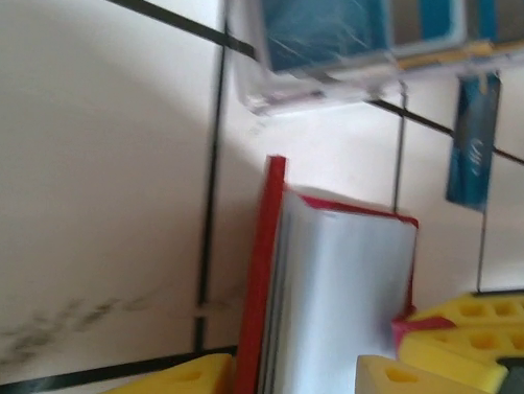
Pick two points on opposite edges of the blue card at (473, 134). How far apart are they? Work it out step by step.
Actual span ≈ 7.6 cm
Edge pixels: (465, 206), (480, 78)
Span in the image = √((480 - 465)² + (206 - 78)²) = 129 px
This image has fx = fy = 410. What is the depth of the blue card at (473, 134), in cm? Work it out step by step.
Depth = focal length · actual span / span in the image = 410 · 7.6 / 129 = 24.2 cm
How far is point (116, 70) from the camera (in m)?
0.11
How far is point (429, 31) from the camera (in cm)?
10.7
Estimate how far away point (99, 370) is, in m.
0.11
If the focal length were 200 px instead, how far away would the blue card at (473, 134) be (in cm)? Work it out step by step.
Depth = focal length · actual span / span in the image = 200 · 7.6 / 129 = 11.8 cm
